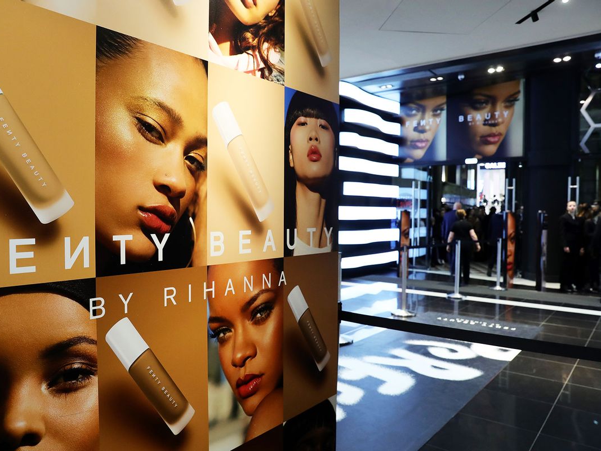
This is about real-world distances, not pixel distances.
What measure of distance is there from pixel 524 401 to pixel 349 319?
2.20 metres

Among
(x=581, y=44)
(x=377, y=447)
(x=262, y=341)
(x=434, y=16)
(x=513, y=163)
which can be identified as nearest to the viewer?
(x=262, y=341)

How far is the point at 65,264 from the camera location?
4.08 feet

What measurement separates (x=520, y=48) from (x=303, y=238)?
7703 millimetres

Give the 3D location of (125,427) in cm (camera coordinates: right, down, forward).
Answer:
(-54, 62, 142)

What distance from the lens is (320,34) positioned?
7.43 feet

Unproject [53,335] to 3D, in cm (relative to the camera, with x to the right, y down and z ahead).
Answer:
(-66, 30, 123)

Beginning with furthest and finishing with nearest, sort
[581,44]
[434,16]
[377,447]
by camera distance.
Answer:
[581,44], [434,16], [377,447]

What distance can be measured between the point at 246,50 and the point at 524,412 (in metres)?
3.62

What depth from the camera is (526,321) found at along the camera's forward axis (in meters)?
6.76

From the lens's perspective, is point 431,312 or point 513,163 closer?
point 431,312

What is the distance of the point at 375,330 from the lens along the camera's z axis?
6.39 meters

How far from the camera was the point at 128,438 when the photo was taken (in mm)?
1434

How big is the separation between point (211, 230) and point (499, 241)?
899 cm

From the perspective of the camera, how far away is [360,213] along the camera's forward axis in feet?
36.9

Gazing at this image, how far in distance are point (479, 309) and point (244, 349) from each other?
647 cm

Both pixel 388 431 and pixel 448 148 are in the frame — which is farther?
pixel 448 148

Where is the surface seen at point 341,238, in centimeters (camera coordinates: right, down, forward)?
(95, 30, 1084)

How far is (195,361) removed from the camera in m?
1.65

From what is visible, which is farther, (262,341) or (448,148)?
(448,148)

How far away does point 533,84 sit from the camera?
10300mm

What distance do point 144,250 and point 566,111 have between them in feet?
35.4

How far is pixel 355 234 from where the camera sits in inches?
437
